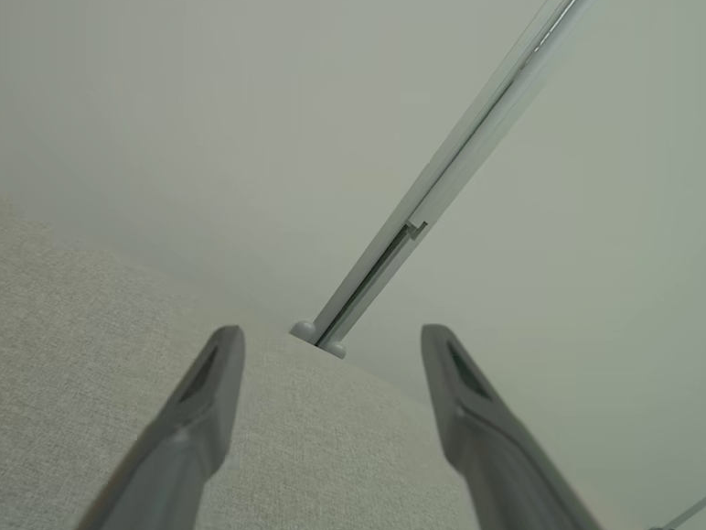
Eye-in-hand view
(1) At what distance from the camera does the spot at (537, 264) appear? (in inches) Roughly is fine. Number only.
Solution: 30
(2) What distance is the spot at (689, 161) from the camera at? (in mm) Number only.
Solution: 722
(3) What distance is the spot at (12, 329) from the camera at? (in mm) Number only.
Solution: 254
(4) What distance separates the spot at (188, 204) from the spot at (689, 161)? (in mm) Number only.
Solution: 792
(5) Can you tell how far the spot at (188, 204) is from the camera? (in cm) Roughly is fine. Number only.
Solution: 70
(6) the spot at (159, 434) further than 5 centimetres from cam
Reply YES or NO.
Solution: YES
